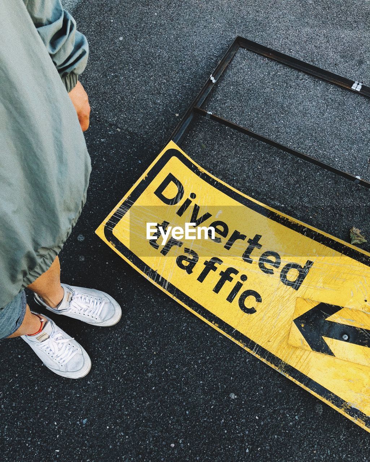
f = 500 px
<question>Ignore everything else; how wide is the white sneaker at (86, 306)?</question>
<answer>Looks like 0.10 m.</answer>
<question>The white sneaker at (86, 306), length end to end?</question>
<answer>0.27 m.</answer>
